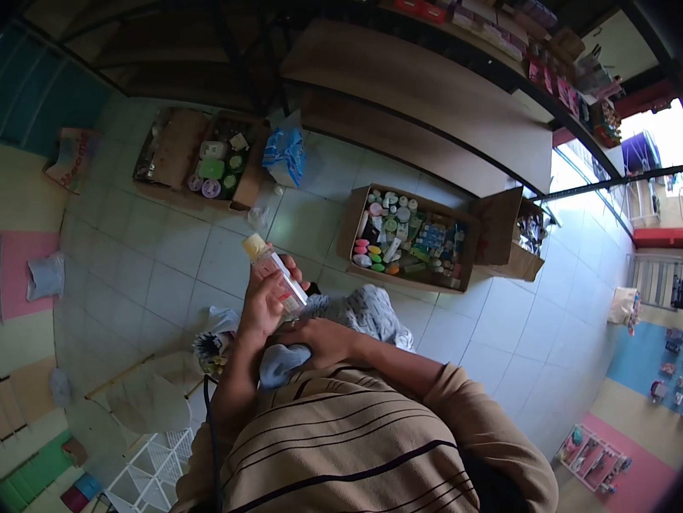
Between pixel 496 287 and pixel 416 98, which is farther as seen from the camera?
pixel 496 287

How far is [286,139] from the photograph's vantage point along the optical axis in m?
0.865

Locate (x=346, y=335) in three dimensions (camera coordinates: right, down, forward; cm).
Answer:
(0.8, 11.2, 36.3)

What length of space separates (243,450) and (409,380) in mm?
245

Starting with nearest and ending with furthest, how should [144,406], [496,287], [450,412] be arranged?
[450,412], [144,406], [496,287]

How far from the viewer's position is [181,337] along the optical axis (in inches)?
47.15

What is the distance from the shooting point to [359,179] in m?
1.202

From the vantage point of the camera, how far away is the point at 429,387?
0.333 m

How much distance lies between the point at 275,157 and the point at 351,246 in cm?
44.5

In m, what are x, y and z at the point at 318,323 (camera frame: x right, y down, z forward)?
(-0.034, 0.098, 0.377)

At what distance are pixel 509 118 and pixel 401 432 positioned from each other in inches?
46.88

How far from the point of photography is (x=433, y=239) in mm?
1125

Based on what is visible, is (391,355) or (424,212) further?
(424,212)

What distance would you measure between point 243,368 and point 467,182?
49.30 inches

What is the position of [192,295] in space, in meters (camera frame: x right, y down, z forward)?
(-0.763, 0.197, 1.187)

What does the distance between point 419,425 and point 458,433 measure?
10.3 centimetres

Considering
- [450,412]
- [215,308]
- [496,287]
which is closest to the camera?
[450,412]

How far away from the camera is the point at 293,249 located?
1.202m

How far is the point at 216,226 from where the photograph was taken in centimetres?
118.6

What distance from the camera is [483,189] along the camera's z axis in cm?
122.4

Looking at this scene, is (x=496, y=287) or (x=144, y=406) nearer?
(x=144, y=406)

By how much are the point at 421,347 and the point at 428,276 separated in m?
0.361

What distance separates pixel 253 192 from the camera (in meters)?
1.077
